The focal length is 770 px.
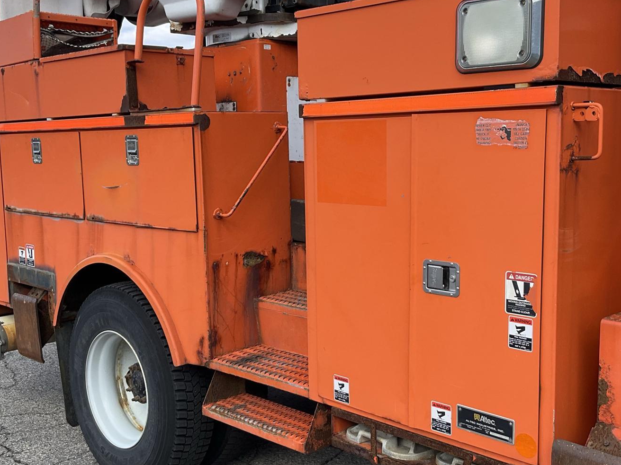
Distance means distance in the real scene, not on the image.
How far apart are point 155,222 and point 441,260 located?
156 cm

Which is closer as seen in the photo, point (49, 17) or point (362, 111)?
point (362, 111)

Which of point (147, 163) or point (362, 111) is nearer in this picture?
point (362, 111)

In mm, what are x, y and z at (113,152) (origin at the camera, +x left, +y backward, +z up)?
(942, -3674, 385)

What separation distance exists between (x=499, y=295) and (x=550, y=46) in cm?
73

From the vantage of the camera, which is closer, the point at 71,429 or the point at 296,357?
the point at 296,357

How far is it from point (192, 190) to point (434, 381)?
1.38 m

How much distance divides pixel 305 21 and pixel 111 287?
5.83 feet

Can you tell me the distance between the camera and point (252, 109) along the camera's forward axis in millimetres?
3939

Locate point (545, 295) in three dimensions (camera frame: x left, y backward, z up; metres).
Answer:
(-0.67, -2.16, -0.18)

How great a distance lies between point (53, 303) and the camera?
4.38m

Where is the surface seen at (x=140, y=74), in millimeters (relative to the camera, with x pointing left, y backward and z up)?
(798, -3604, 740)

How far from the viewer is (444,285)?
2430 millimetres

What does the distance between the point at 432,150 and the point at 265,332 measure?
1.43 metres

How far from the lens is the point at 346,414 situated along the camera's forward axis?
9.40 feet

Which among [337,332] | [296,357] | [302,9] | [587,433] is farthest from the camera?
[302,9]

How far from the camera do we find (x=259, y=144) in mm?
3502

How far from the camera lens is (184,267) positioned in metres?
3.39

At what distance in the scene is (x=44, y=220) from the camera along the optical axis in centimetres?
430

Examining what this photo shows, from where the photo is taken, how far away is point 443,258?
7.96ft

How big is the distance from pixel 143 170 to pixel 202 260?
54 cm

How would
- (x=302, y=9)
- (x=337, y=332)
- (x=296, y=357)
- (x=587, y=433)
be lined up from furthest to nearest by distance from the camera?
(x=302, y=9), (x=296, y=357), (x=337, y=332), (x=587, y=433)

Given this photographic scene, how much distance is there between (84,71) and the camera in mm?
3800
